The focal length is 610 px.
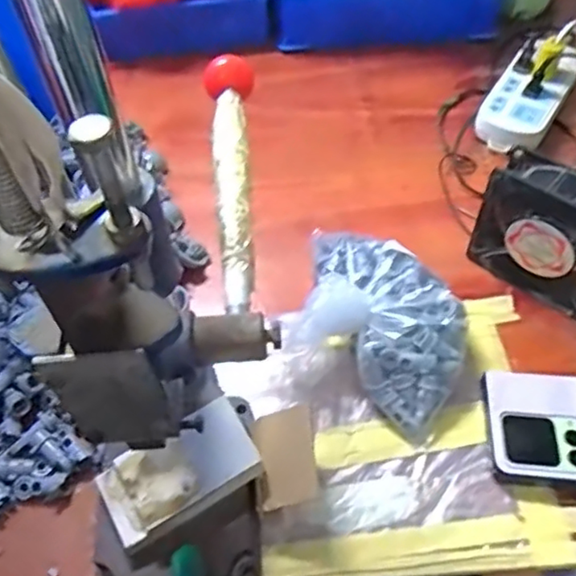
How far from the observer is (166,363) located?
328 millimetres

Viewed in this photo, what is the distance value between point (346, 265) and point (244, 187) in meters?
0.189

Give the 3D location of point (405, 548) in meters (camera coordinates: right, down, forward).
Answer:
(0.086, 0.189, 0.447)

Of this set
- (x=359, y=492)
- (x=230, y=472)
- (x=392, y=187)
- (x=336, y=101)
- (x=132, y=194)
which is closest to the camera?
(x=132, y=194)

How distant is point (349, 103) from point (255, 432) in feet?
1.540

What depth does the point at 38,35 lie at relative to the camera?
10.62 inches

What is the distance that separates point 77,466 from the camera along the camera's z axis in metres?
0.487

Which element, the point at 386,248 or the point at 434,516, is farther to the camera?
the point at 386,248

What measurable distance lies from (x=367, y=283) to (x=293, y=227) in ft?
0.485

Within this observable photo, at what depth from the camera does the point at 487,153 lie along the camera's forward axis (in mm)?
705

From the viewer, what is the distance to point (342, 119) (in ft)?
2.452

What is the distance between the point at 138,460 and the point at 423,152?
470 millimetres

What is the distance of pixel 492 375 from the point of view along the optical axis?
19.99 inches

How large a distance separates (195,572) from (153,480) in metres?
0.070

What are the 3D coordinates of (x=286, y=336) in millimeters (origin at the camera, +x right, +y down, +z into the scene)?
(-1, 40, 496)

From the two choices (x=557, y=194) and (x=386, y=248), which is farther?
(x=386, y=248)

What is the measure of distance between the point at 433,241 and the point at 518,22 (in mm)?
417

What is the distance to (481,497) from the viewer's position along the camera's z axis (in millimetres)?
466

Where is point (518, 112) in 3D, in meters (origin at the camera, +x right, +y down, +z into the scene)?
(0.263, -0.200, 0.697)

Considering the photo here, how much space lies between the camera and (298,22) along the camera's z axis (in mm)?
808

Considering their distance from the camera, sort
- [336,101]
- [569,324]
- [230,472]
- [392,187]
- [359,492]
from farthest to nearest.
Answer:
[336,101] > [392,187] > [569,324] > [359,492] > [230,472]

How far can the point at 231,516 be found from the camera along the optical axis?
1.436ft

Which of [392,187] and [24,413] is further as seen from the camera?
[392,187]
